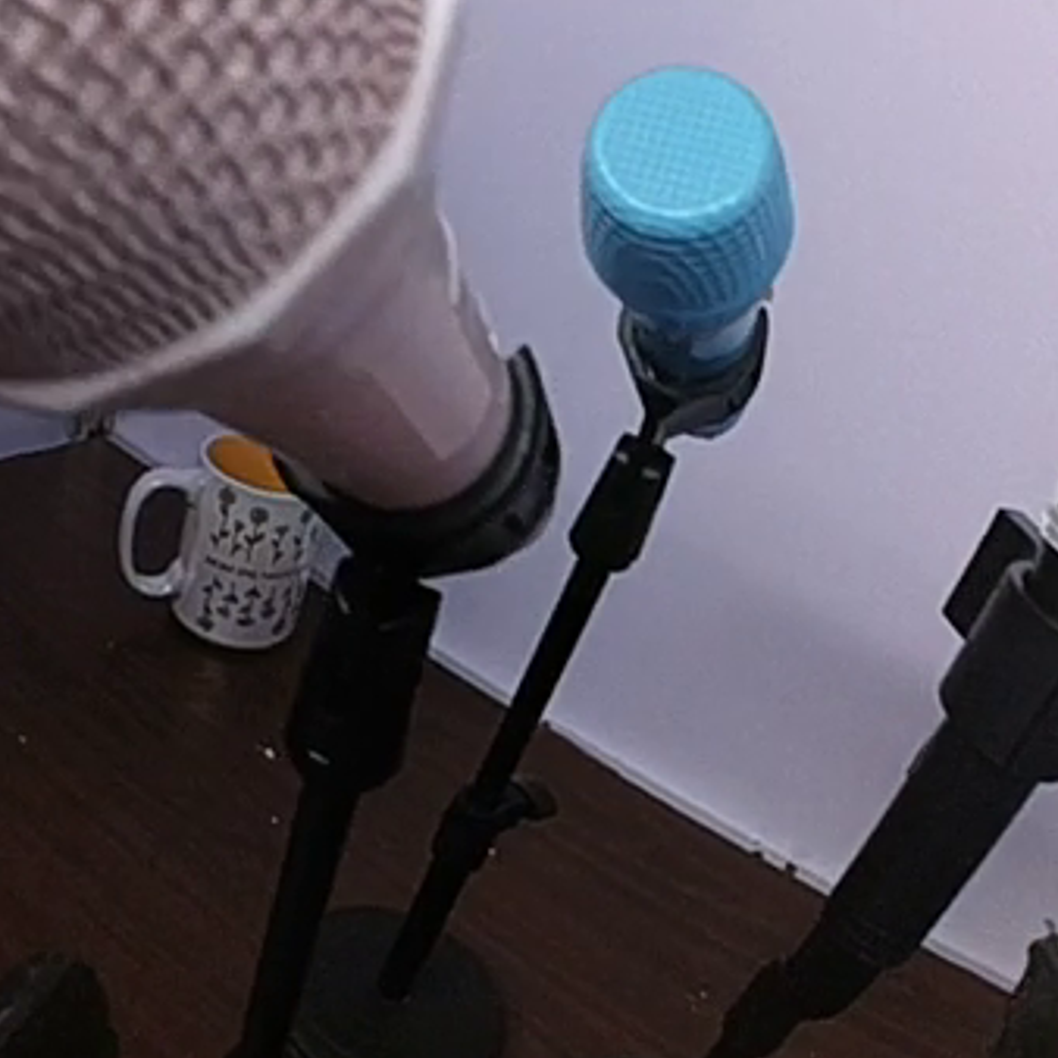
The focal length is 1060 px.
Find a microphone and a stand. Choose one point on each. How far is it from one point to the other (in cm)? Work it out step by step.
Microphone: pixel (687, 195), depth ≈ 18.5 cm
Stand: pixel (402, 1031), depth ≈ 41.5 cm
Difference in the image plane ≈ 31.1 cm
Depth difference = 41.5 - 18.5 = 23.0 cm
Total distance = √(difference in the image plane² + depth difference²) = √(31.1² + 23.0²) = 38.7 cm
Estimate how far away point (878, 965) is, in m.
0.276
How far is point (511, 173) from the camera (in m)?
0.686
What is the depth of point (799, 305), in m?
0.613
